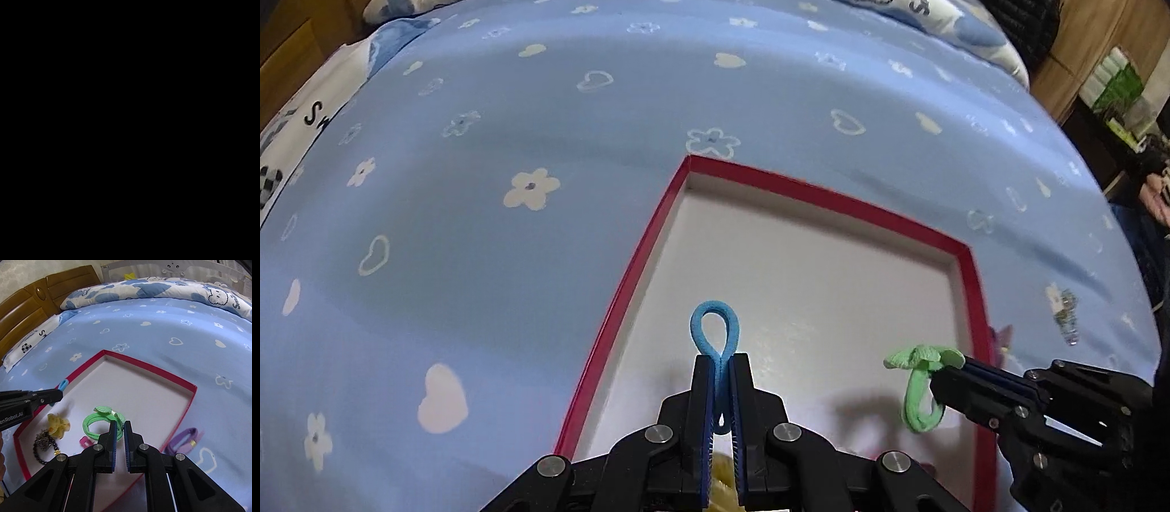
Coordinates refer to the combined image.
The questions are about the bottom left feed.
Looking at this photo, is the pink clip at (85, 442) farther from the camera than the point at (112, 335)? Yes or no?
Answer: no
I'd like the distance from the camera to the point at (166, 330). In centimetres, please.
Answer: 31.5 centimetres
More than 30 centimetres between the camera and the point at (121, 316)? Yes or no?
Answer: yes
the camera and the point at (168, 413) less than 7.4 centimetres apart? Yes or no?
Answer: no
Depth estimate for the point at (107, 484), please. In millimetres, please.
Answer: 112 millimetres
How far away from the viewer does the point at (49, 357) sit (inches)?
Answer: 15.2 inches
